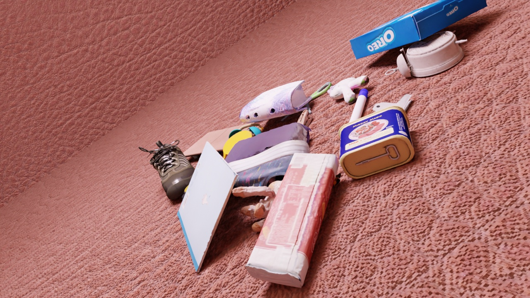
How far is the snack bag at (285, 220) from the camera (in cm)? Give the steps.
Edges: (314, 153), (273, 283)
True size ~ 19.9 cm
Size in pixels = sqrt((314 - 273)**2 + (283 - 153)**2) = 136 px
Focal length ~ 380 px
Distance = focal length * true size / size in pixels = 380 * 19.9 / 136 = 55.6 cm
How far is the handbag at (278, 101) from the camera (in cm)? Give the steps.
Edges: (239, 115), (308, 97)
True size ~ 18.2 cm
Size in pixels = sqrt((308 - 239)**2 + (115 - 97)**2) = 71 px
Distance = focal length * true size / size in pixels = 380 * 18.2 / 71 = 97.4 cm
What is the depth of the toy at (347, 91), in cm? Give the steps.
Edges: (331, 97), (368, 76)
True size ~ 10.0 cm
Size in pixels = sqrt((368 - 331)**2 + (97 - 76)**2) = 43 px
Distance = focal length * true size / size in pixels = 380 * 10.0 / 43 = 88.4 cm
